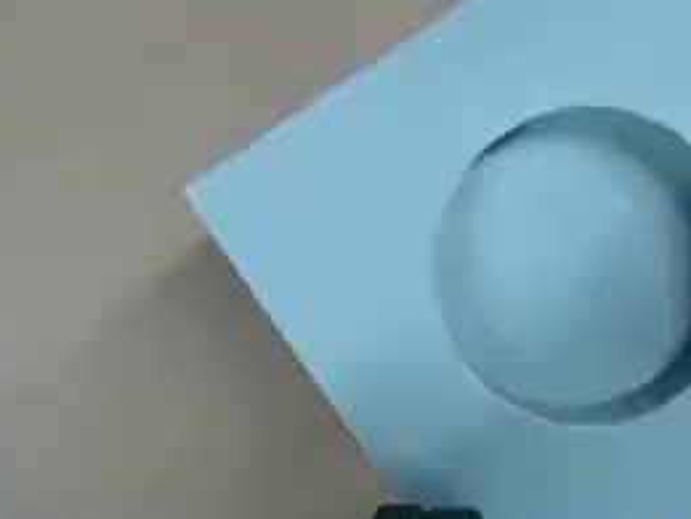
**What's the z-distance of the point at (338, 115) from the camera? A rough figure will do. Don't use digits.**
sixteen centimetres

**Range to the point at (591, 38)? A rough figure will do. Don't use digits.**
fifteen centimetres

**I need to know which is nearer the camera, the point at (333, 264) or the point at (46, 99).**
the point at (333, 264)

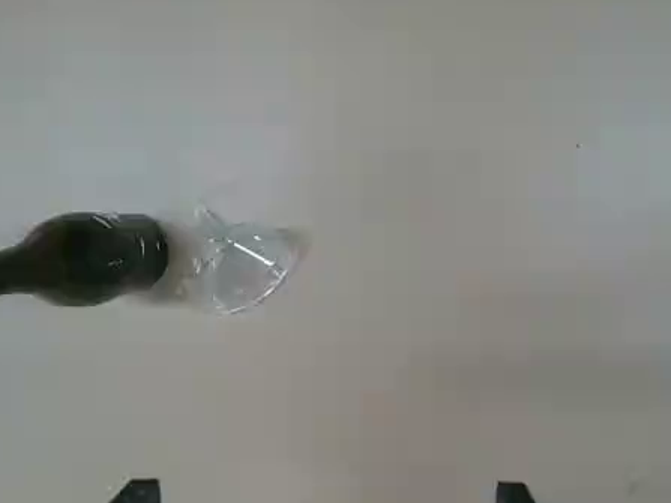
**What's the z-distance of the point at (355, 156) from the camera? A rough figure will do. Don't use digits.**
sixty-four centimetres

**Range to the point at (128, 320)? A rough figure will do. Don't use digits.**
sixty-six centimetres

